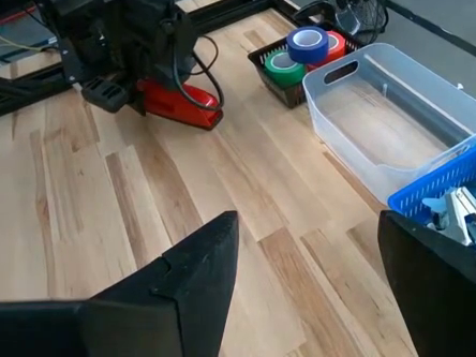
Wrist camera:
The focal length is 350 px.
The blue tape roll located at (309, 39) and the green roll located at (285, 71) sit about 0.070 meters from each other.
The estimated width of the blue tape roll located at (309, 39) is 0.058 meters.
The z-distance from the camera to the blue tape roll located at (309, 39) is 0.531 meters.
